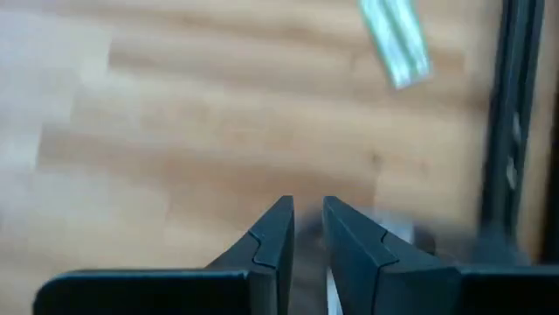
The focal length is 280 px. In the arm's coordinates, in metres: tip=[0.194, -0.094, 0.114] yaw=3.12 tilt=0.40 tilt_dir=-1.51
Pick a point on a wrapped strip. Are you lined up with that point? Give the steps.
Wrapped strip: at (395, 39)
Spot straight below the gripper: (303, 186)
Gap right in the image ~ 0.081 m
Gap up in the image ~ 0.130 m
Image right, in the arm's axes = (cos(yaw), sin(yaw)) = (cos(3.12), sin(3.12)) = (-1.000, 0.022)
Image up, in the arm's axes = (-sin(yaw), cos(yaw)) = (-0.022, -1.000)
Move = gap right * image right + gap up * image up = 0.081 * (-1.000, 0.022) + 0.130 * (-0.022, -1.000) = (-0.084, -0.128) m
New position = tip + move = (0.194, -0.094) + (-0.084, -0.128) = (0.110, -0.222) m
Length of the move = sqrt((-0.084)**2 + (-0.128)**2) = 0.153 m
Lined up (within 0.02 m)? 0.153 >= 0.02, so no
